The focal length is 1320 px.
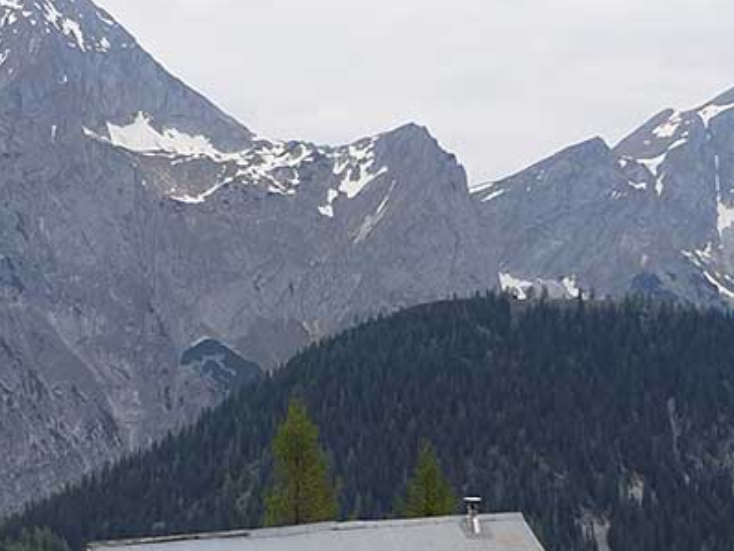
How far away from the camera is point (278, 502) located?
67.9 meters

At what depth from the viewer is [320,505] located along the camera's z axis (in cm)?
6674

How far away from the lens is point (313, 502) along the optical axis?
218ft

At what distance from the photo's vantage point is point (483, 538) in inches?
1600

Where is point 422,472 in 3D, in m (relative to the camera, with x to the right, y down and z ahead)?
(2.89, 10.26, 68.05)

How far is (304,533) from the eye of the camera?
131 feet

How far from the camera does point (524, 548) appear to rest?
40.4m

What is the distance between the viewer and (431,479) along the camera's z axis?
6731 centimetres

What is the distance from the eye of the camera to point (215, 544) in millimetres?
39016

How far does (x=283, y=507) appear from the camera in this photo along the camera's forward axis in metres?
66.9
